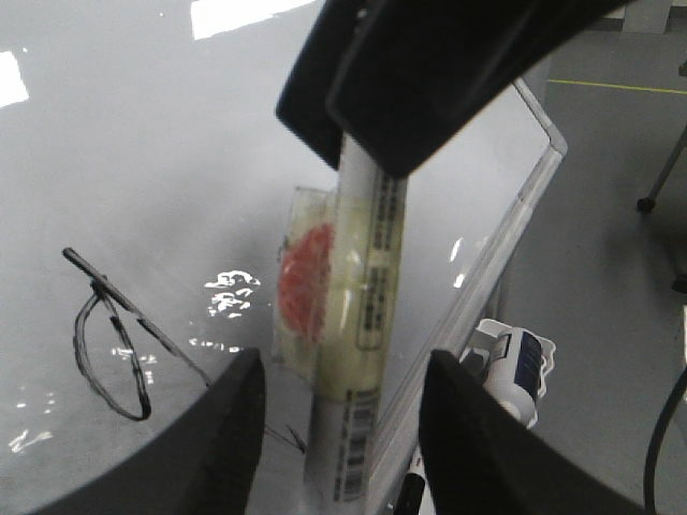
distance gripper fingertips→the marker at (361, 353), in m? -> 0.014
